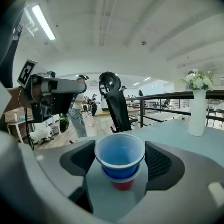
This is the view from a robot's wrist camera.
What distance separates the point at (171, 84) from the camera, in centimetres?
340.5
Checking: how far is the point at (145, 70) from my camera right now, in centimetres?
270.0
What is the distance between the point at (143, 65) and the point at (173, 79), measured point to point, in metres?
2.587
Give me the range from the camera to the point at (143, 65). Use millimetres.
2612
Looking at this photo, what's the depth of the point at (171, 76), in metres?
2.960
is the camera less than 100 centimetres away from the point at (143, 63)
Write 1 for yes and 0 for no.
0
